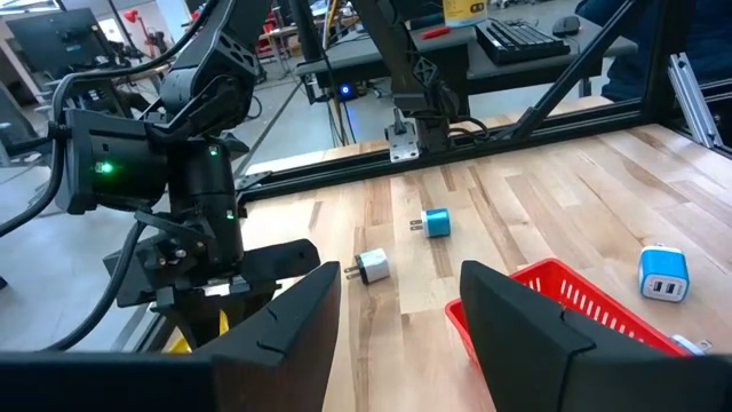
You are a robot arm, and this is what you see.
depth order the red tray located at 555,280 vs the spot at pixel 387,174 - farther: The spot at pixel 387,174
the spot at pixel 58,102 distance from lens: 25.3 cm
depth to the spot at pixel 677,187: 45.6 cm
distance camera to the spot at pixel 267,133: 365.8 cm
